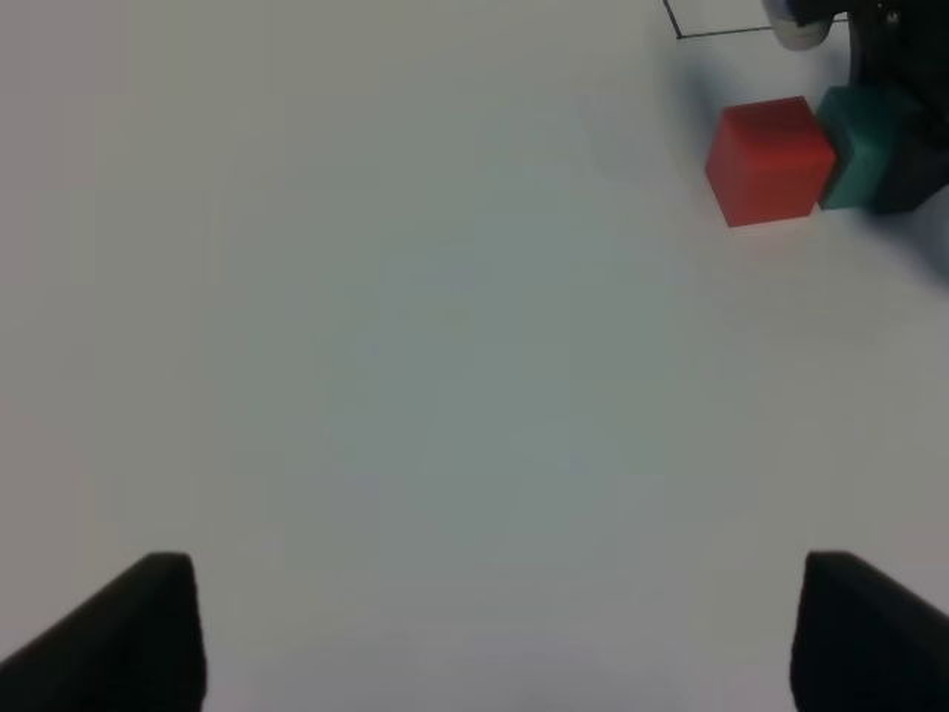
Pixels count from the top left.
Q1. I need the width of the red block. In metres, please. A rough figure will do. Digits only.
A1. 0.06

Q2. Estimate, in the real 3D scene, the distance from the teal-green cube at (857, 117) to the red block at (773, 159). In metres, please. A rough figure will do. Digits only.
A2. 0.04

